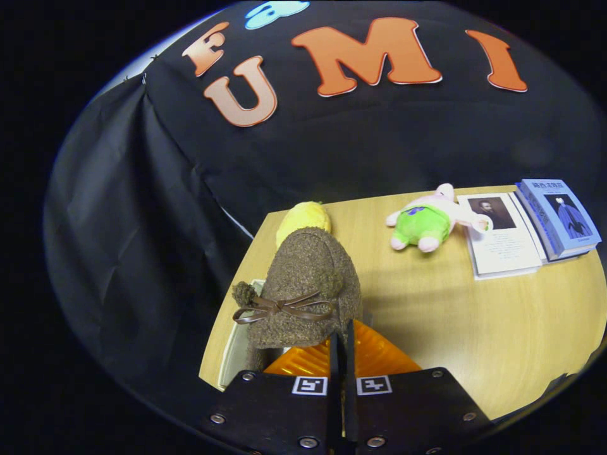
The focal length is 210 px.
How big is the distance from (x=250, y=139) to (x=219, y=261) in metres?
0.631

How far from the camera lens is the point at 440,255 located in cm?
37.3

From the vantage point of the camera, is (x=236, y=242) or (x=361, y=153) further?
(x=236, y=242)

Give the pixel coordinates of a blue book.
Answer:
[558,218]

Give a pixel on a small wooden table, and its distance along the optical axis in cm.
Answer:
(502, 328), 18.4 cm

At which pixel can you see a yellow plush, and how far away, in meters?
(305,218), 0.517 meters

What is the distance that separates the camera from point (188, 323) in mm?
719

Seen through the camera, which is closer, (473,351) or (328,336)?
(328,336)

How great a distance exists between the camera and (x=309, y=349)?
98 millimetres

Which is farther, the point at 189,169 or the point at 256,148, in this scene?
the point at 189,169

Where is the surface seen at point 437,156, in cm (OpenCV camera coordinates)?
(38.1, -25.0, 48.2)

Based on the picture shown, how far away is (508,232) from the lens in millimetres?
280

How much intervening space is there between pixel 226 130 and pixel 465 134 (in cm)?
81.1

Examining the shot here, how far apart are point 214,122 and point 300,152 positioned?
15.69 inches

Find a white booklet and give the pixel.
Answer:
(502, 244)

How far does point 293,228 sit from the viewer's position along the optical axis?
51.1 cm

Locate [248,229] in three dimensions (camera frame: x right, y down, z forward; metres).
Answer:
(-0.300, 0.008, 1.092)

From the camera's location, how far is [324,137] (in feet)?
1.945

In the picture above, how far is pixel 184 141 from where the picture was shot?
763 mm

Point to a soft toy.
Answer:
[429, 225]

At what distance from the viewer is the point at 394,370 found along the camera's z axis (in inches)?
2.61

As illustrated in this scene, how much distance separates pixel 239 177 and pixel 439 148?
77.1 centimetres
